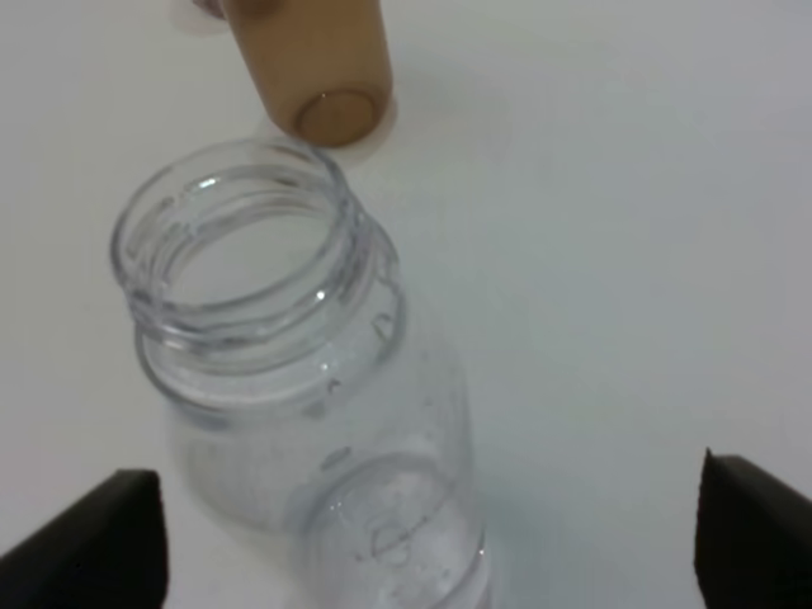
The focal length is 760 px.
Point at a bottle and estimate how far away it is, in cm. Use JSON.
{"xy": [348, 470], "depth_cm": 26.3}
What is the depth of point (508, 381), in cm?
27.0
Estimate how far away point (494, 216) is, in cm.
31.8
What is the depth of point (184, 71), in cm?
42.1
